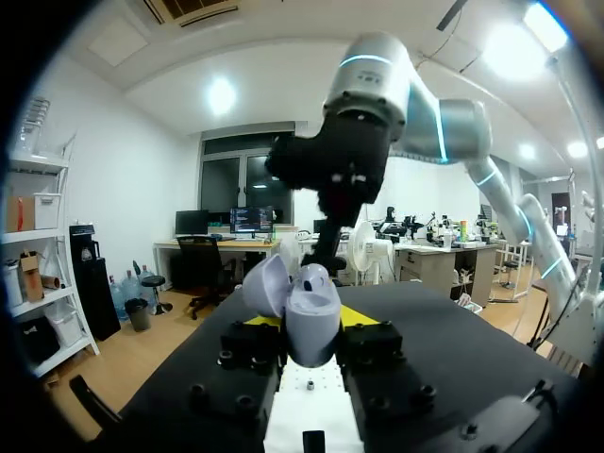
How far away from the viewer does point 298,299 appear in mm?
91

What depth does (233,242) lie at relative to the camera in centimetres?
220.3

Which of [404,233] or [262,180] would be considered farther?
[262,180]

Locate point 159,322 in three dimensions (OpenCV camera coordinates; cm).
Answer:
(-153.8, 93.1, 142.4)

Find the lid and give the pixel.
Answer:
(266,284)

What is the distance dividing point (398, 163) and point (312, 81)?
5.745 feet

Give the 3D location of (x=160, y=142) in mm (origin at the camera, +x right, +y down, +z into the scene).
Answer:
(-2127, -1259, 2004)

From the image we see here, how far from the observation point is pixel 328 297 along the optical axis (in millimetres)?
93

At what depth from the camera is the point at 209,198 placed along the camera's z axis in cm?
295.6

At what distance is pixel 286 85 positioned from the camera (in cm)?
176.0

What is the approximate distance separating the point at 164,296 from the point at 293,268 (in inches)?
75.50

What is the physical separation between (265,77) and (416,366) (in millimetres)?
2356

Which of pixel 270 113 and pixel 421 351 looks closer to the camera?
pixel 421 351

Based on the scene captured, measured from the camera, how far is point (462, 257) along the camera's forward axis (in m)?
1.498

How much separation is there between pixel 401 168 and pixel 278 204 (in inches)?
77.28

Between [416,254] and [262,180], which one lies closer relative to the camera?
[416,254]

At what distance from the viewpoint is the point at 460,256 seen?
1.503m

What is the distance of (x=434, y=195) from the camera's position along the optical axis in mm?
2730
